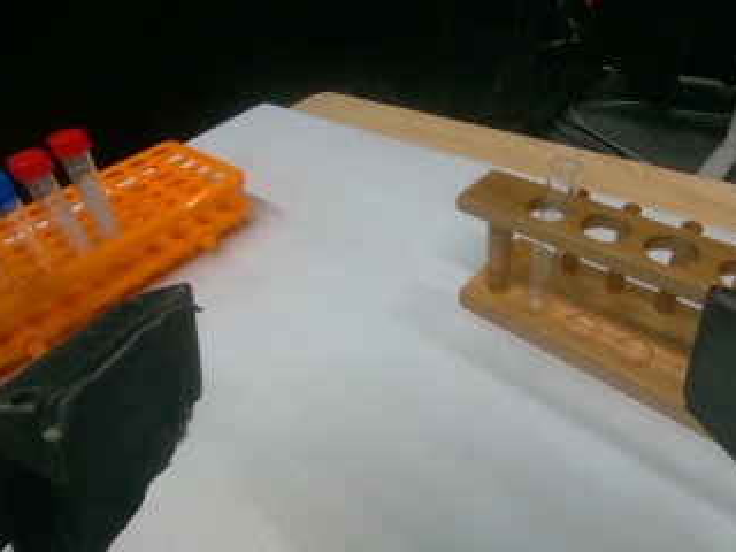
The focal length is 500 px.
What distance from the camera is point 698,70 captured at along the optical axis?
5.874 ft

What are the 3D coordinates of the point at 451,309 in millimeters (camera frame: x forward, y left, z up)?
(323, -55, -22)

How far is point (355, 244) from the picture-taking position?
1.284 ft

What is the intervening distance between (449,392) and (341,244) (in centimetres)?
16.1

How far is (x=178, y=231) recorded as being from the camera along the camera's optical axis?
0.400m

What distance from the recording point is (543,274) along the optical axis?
275 mm

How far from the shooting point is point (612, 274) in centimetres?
28.7

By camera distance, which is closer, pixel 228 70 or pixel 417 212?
pixel 417 212

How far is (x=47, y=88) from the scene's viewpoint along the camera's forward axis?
36.51 inches

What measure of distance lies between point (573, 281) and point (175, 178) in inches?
12.49

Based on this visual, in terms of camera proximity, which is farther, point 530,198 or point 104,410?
point 530,198

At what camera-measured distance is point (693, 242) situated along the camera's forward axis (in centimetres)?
21.1

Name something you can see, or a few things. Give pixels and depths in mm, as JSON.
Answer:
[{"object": "orange rack", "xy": [132, 217], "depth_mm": 380}]

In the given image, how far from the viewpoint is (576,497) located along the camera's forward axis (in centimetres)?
22.2

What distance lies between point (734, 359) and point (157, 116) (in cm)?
123.6

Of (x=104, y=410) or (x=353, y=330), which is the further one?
(x=353, y=330)

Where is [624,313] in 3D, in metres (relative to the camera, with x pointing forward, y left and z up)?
(0.278, -0.147, -0.022)

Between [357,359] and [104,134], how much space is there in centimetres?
96.4
